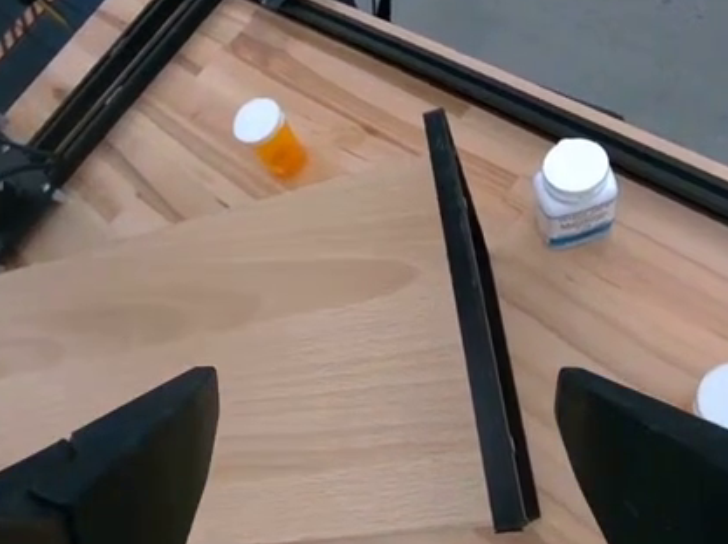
how much sideways and how much vertical for the gripper to target the orange-bodied bottle at (260,128)
Use centimetres. Round it. Spell it out. Left eight centimetres, up two centimetres.
do i go right to grab the white bottle at (575,182)? Yes.
How far ahead of the fingertips is the white bottle at (575,182), measured along the gripper's pointing direction (centimetres)? Round it. Spell it out. Twenty-six centimetres.
